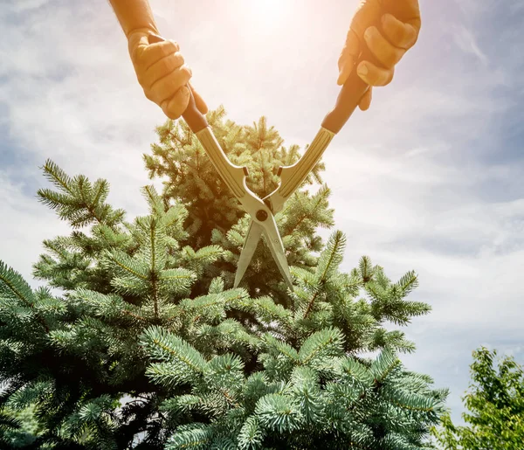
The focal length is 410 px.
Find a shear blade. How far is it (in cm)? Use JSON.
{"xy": [277, 248], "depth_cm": 67.3}
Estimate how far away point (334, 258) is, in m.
0.549
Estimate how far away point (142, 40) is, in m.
0.606
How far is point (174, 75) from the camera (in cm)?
59.9
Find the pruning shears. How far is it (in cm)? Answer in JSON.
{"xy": [286, 173], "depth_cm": 68.2}
